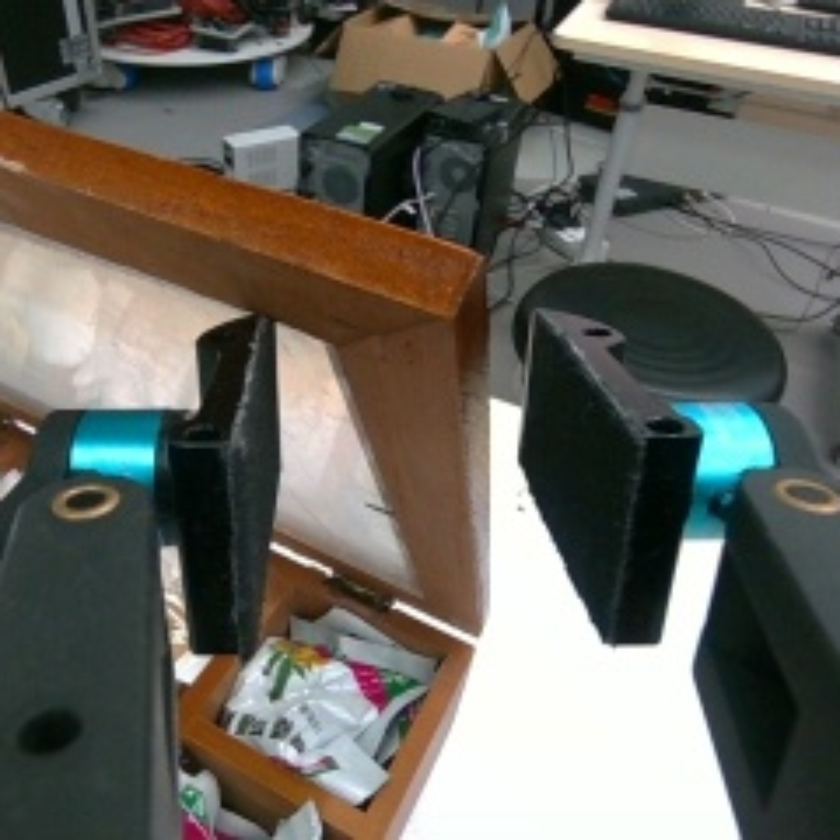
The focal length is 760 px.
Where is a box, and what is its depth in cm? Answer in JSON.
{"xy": [418, 50], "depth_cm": 228.3}
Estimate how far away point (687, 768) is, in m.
0.268
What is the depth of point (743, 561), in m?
0.073
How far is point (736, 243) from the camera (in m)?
2.031
